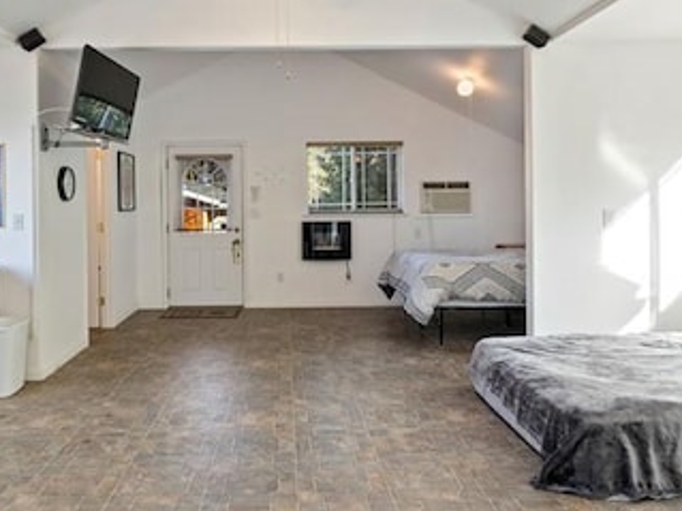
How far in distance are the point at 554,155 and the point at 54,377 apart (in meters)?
3.89

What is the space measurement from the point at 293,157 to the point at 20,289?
148 inches

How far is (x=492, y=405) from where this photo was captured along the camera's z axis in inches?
148

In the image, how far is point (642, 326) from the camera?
16.3 ft

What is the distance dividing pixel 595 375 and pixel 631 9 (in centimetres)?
218

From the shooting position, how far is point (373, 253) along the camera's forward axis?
762cm

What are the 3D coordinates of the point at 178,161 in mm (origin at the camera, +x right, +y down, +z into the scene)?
(-1902, -1099, 7416)

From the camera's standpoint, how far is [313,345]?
5.62 m

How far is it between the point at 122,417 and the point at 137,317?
340 centimetres

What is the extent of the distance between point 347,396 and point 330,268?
139 inches

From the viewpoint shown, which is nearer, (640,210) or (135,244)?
(640,210)

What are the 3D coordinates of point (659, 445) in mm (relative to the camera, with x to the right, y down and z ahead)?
(1278, 763, 2839)

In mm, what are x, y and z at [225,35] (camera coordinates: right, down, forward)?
(-826, -1563, 4499)

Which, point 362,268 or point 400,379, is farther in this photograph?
point 362,268

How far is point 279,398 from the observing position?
4084 millimetres

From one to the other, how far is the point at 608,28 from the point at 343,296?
13.6 feet

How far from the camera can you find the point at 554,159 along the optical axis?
4.82m

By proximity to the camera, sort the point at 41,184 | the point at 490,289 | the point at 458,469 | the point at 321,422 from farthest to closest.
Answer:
the point at 490,289 → the point at 41,184 → the point at 321,422 → the point at 458,469

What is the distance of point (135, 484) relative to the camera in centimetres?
281

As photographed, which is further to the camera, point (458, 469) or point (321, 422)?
point (321, 422)

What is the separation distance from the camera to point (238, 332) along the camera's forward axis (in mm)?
6151

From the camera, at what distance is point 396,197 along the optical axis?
25.2 ft

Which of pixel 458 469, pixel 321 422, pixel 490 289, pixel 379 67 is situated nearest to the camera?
pixel 458 469
